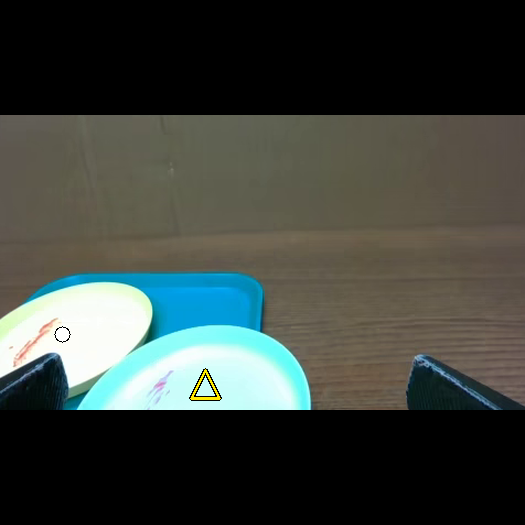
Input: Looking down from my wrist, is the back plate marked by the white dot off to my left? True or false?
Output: True.
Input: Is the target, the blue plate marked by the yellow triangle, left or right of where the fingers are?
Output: left
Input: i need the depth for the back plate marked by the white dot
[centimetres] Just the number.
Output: 40.3
